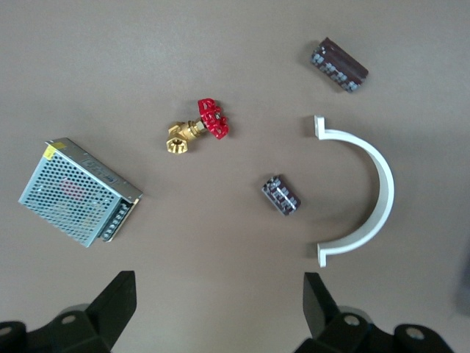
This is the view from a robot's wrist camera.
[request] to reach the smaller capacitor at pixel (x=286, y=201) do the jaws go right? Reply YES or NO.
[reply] YES.
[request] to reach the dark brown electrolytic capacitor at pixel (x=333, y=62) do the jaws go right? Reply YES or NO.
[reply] YES.
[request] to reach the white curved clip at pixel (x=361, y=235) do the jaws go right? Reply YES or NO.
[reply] YES.
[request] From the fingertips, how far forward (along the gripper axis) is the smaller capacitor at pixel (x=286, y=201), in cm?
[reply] About 19.6cm.
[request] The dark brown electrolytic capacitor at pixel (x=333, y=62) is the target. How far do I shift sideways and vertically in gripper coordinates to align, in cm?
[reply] Right by 11.5cm / up by 17.6cm.
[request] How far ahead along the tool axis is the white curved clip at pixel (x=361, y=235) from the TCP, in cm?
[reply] About 20.5cm.
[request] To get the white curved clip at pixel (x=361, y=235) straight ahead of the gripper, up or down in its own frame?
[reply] Down.
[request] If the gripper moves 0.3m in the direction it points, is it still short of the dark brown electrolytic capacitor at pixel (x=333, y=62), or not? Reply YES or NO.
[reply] NO.
